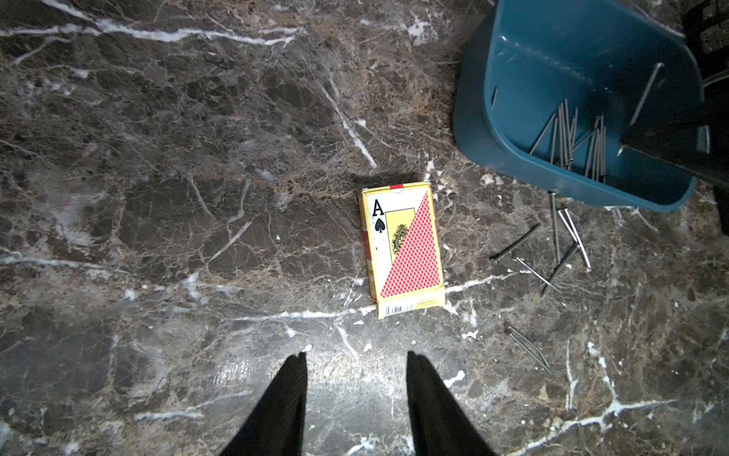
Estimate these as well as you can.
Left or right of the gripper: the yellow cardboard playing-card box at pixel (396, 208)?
right
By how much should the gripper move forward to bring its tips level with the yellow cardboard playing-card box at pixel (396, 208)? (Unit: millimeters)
144 mm
